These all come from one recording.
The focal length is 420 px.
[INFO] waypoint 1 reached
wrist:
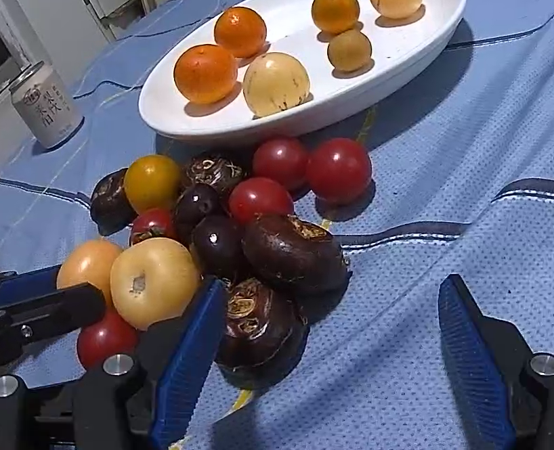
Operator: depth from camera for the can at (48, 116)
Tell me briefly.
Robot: About 40.7 centimeters.
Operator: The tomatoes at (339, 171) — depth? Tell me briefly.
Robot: 17.9 centimeters, roughly.
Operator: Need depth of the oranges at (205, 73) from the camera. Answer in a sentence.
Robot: It's roughly 27.4 centimeters from the lens.
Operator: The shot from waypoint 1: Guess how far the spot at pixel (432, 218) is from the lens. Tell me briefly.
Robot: Around 16.2 centimeters.
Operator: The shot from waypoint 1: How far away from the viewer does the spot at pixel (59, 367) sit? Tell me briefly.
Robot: Maybe 19.8 centimeters.
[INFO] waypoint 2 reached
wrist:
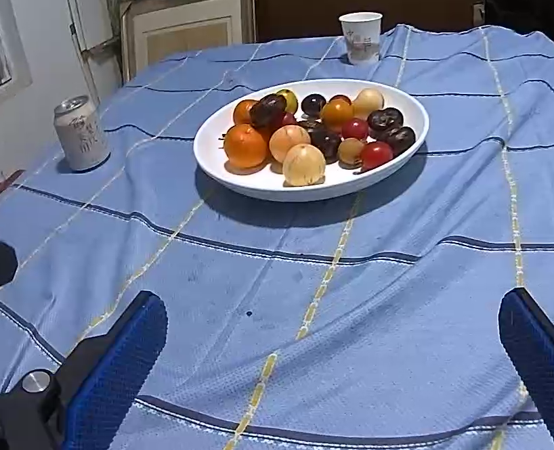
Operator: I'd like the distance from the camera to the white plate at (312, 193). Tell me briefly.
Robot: Somewhere near 35.3 centimeters.
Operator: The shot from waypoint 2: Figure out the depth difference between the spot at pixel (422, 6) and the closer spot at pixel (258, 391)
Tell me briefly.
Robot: Approximately 103.5 centimeters.
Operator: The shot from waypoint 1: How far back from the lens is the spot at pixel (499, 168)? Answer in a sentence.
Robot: That's 16.2 centimeters.
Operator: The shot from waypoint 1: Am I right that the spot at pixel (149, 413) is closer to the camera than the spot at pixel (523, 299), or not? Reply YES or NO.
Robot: YES.
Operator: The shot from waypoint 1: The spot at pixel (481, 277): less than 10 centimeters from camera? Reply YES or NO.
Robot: NO.
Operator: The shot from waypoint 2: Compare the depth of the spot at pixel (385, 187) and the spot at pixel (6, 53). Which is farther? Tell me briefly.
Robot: Probably the spot at pixel (6, 53).
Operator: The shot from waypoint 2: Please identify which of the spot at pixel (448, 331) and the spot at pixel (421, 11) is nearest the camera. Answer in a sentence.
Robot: The spot at pixel (448, 331) is nearer the lens.
